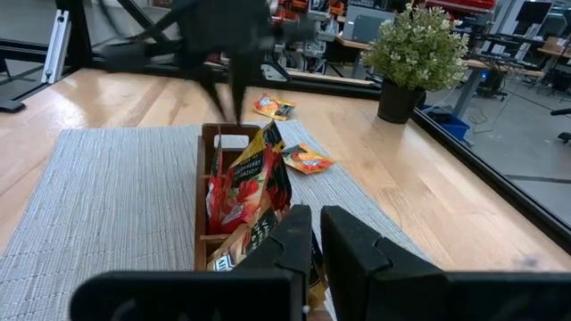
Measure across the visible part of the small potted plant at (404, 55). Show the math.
Actual size ≈ 15.4 cm
Opposite edges: (381, 27), (434, 90)
Apparent size = √((434 - 381)² + (90 - 27)²) = 82 px
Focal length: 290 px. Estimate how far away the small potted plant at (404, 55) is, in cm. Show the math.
Distance = focal length × actual size / apparent size = 290 × 15.4 / 82 = 54.5 cm
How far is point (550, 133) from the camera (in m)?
3.25
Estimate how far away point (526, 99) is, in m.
4.32
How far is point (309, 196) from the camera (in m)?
0.35
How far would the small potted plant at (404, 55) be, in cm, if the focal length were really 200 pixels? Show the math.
Distance = focal length × actual size / apparent size = 200 × 15.4 / 82 = 37.6 cm
